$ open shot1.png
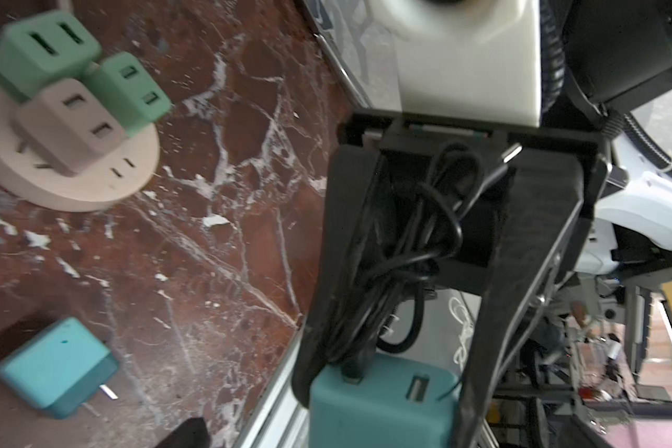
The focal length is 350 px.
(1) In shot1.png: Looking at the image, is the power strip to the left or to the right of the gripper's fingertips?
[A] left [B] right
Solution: A
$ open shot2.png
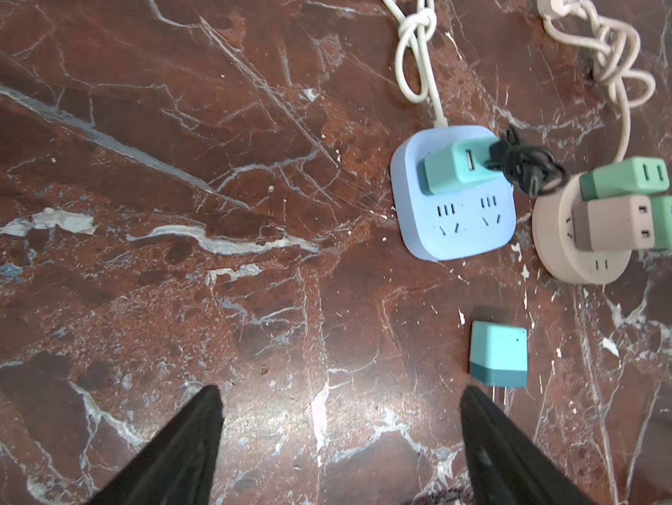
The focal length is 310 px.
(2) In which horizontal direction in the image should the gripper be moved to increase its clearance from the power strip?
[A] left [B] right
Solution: A
